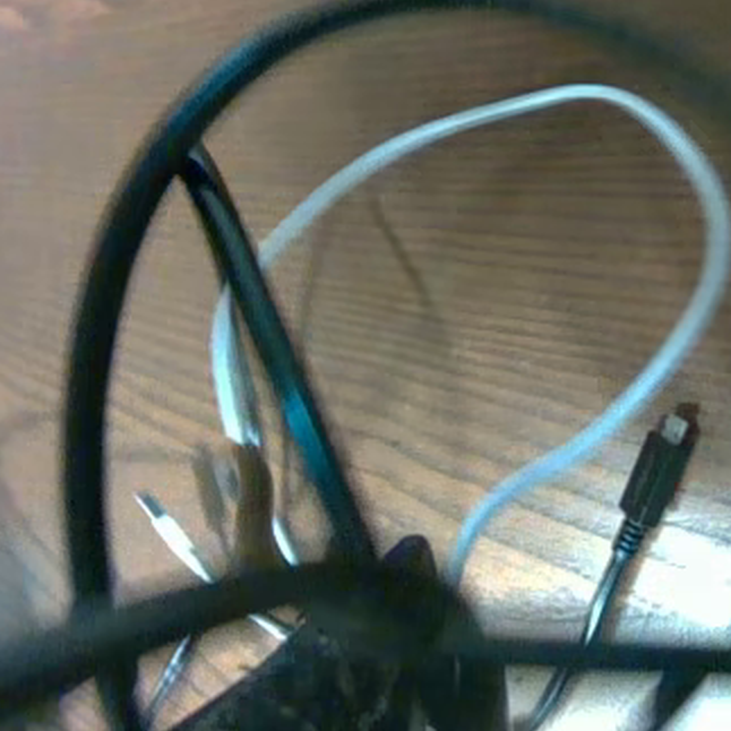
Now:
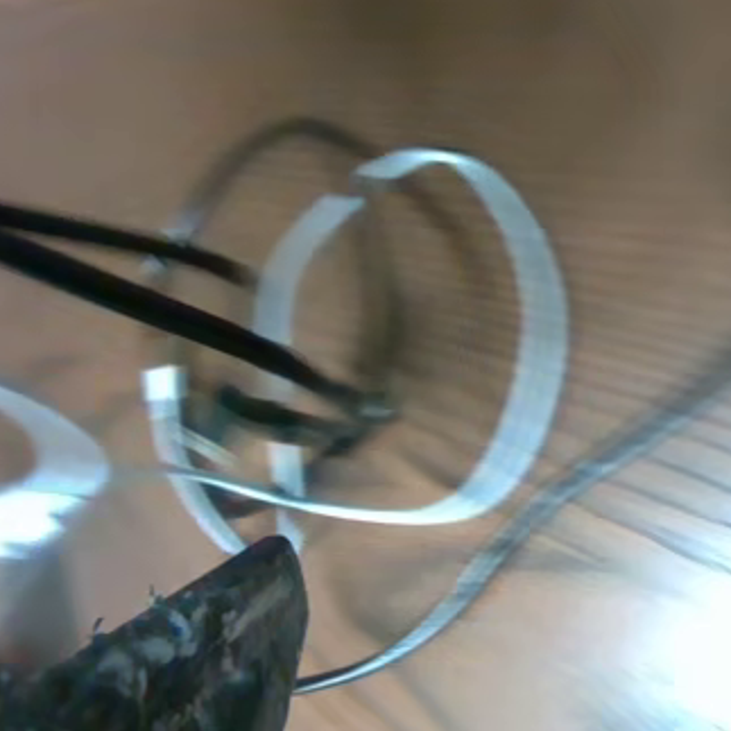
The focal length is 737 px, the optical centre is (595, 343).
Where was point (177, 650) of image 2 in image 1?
on the gripper
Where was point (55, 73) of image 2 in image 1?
[19, 110]
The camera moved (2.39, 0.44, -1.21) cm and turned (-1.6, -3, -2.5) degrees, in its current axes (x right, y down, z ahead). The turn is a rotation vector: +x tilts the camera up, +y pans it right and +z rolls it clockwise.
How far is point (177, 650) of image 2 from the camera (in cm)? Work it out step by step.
In image 1: it moves with the camera, so can't triangulate
Depth by eye ≈ 7.1 cm
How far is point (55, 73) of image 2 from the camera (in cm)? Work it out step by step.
In image 1: (19, 110)
Lens distortion: too large to triangulate
Depth by eye ≈ 38.4 cm
